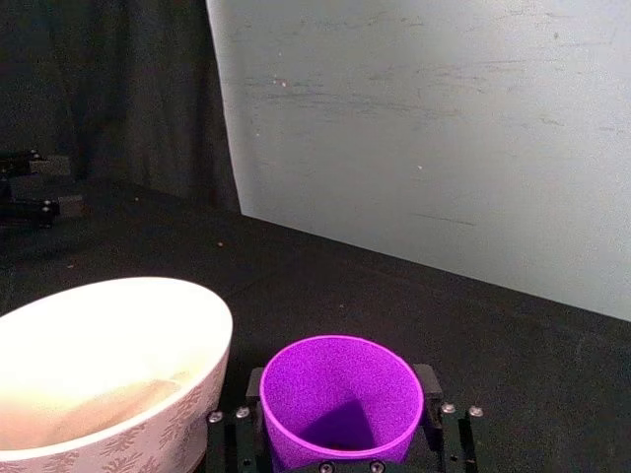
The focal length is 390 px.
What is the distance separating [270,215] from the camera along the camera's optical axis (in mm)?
980

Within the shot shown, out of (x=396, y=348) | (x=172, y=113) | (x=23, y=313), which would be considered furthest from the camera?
(x=172, y=113)

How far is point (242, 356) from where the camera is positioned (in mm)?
309

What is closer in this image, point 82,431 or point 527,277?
point 82,431

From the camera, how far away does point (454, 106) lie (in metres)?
0.64

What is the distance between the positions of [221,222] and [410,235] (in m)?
0.38

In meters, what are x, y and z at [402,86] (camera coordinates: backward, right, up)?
(-0.676, 0.154, 0.264)

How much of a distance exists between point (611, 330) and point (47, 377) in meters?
0.42

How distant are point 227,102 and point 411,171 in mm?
494

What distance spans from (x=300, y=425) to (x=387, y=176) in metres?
0.64

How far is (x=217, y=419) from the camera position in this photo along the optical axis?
130 mm

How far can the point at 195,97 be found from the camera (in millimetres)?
849

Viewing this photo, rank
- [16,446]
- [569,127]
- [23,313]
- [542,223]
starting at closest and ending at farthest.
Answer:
1. [16,446]
2. [23,313]
3. [569,127]
4. [542,223]

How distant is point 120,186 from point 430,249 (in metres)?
0.61

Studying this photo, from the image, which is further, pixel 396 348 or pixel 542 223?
pixel 542 223

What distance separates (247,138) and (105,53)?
333mm

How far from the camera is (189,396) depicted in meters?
0.17

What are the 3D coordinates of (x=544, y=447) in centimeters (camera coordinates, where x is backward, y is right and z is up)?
(-23.0, 13.8, -12.6)

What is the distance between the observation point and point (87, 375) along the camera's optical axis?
0.24 meters

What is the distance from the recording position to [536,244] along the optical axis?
630mm

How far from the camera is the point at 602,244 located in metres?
0.57

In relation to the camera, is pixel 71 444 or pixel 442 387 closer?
pixel 71 444

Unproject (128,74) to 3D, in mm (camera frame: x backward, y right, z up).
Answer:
(-804, -388, 340)
